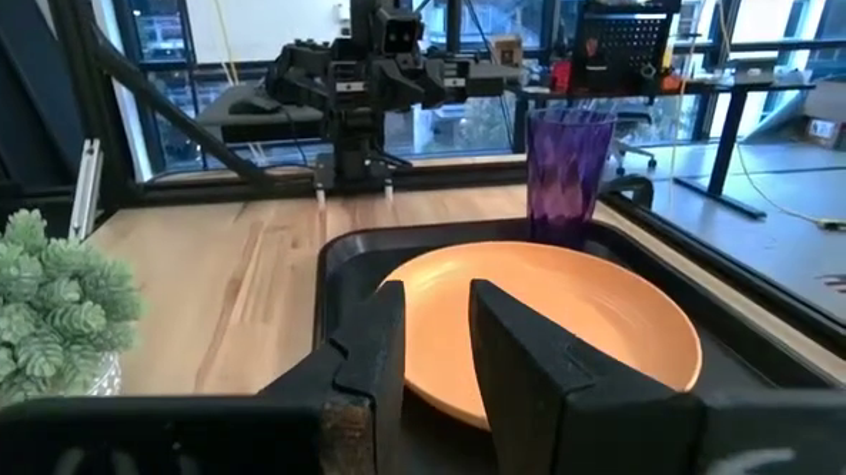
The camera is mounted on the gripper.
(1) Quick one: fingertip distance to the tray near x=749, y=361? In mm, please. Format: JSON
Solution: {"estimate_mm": 375}
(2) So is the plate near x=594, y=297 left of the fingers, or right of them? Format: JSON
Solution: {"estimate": "right"}
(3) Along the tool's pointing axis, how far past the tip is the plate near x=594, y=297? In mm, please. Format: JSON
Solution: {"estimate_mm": 281}
